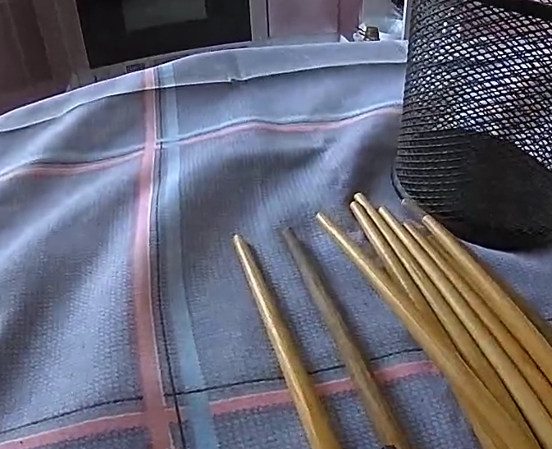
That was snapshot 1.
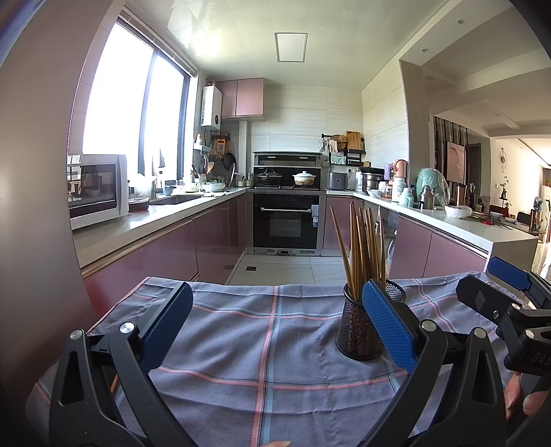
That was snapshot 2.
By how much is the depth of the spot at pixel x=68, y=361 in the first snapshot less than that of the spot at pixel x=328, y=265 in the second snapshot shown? 2128 millimeters.
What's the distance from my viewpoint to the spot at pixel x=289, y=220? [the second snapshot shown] 2529 millimeters.
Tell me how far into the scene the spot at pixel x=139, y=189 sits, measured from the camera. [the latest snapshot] 1240 millimeters.
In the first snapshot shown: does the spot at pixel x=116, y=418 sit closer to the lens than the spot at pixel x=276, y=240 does Yes.
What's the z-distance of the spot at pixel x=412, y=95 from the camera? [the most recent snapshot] 1491 millimeters.
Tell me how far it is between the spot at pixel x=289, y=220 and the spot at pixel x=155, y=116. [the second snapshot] 1869 millimeters.
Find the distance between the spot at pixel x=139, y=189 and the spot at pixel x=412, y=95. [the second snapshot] 2519 millimeters.
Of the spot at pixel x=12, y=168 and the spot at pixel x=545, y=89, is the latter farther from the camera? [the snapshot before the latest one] No.
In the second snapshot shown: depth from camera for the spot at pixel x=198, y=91 2078 millimeters.
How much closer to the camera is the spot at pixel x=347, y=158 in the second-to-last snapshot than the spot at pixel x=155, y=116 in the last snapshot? 1307 millimeters.
